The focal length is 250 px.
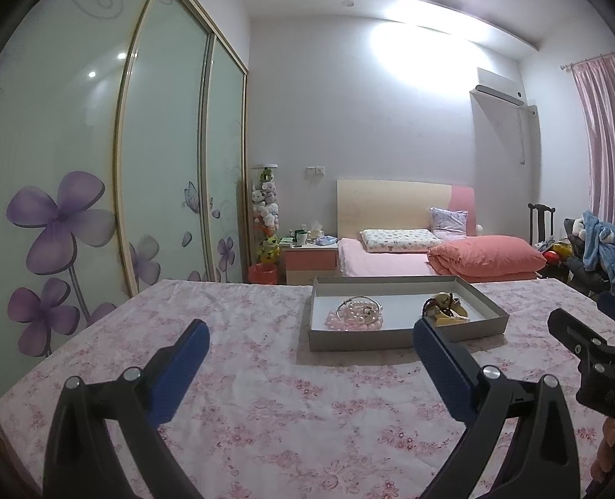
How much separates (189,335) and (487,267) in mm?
1428

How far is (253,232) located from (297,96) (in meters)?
1.436

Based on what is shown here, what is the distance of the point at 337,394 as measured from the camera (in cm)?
23.9

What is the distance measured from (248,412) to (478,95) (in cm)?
330.5

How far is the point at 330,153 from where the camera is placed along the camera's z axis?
7.380 ft

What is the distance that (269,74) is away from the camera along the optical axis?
2094 mm

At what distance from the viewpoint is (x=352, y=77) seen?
2052 mm

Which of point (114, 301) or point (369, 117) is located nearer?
point (114, 301)

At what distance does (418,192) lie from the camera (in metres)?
2.196

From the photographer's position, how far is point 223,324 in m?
0.388

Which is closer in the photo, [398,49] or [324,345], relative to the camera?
[324,345]

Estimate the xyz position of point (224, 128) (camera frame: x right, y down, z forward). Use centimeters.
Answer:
(-67.9, -98.8, 176.7)

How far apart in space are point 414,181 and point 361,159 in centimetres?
57.2

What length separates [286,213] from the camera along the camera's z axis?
2401 mm

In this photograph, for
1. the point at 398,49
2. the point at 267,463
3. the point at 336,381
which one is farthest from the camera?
the point at 398,49

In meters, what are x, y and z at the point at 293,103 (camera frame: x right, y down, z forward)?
(-0.146, -1.456, 2.159)

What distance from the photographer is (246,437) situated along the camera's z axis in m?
0.178

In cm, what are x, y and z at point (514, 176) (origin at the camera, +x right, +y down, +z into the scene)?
(246.3, -89.4, 209.8)

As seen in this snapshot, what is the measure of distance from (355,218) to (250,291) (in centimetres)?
188.8

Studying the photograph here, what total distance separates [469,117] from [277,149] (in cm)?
215.1

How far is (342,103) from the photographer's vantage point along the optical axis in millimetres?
2127

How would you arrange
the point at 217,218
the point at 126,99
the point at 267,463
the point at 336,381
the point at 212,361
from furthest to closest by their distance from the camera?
the point at 217,218
the point at 126,99
the point at 212,361
the point at 336,381
the point at 267,463

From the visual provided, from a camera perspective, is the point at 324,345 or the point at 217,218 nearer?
the point at 324,345
